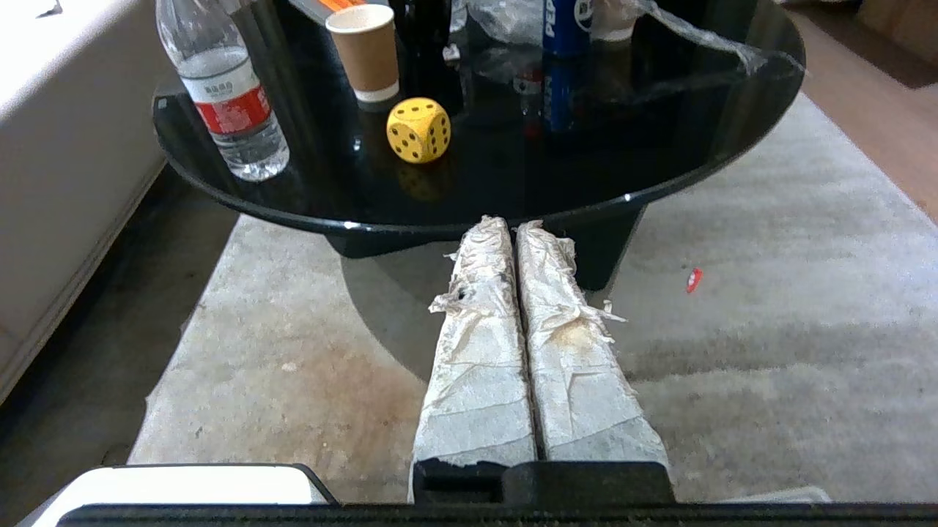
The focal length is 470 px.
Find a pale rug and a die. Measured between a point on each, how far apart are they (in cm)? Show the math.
Pale rug: at (780, 367), depth ≈ 75.6 cm
Die: at (418, 119), depth ≈ 47.5 cm
Difference across the image ≈ 63.2 cm
Depth difference = 75.6 - 47.5 = 28.1 cm
Total distance = sqrt(difference across the image^2 + depth difference^2) = sqrt(63.2^2 + 28.1^2) = 69.2 cm
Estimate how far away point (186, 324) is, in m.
0.952
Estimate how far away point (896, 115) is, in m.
1.225
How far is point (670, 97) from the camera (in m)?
0.554
